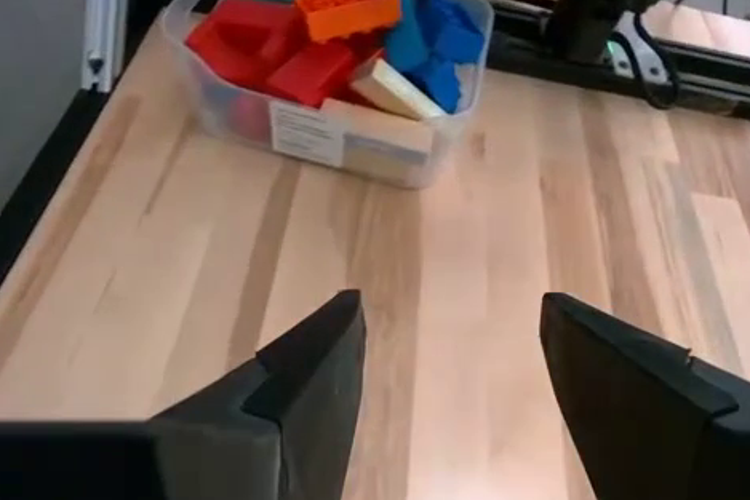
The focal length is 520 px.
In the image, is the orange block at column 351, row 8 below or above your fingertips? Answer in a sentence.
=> The orange block at column 351, row 8 appears above the fingertips in the image.
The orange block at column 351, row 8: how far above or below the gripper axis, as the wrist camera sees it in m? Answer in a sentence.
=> In the wrist camera image, the vertical offset of the orange block at column 351, row 8 from the gripper's pointing line is 0.069 m up.
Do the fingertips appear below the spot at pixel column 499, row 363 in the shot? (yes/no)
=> No.
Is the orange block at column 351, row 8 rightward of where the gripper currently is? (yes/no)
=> No
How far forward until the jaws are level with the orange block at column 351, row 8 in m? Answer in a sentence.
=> Depth-wise, along the approach, the orange block at column 351, row 8 lies in front of the fingers by 0.264 m.
